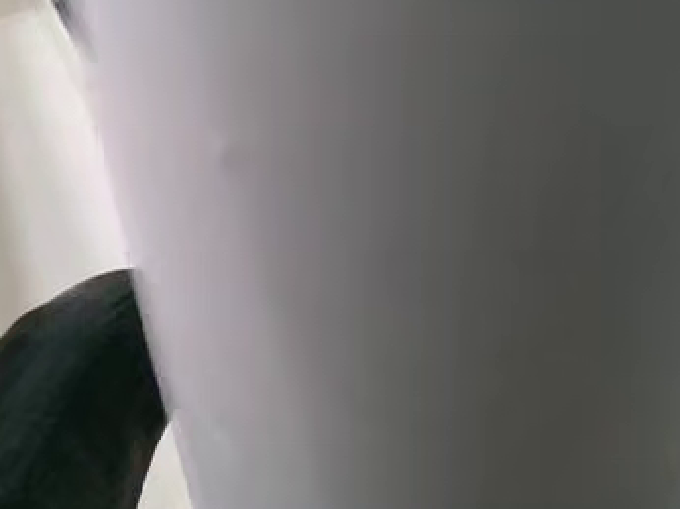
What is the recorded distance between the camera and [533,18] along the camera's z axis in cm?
4.3

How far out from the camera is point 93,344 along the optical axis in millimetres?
71

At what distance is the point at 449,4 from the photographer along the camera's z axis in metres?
0.043

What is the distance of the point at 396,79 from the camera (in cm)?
4.5

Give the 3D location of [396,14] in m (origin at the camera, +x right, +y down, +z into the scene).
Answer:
(0.003, -0.013, 0.043)

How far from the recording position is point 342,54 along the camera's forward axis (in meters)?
0.045

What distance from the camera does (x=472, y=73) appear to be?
0.145 ft

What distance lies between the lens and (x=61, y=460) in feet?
0.206

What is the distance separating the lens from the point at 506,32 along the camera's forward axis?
0.142 ft

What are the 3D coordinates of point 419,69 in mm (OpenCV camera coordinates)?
(4, -10, 44)

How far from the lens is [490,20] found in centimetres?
4.3

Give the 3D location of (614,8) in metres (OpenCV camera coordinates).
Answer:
(0.015, -0.014, 0.043)
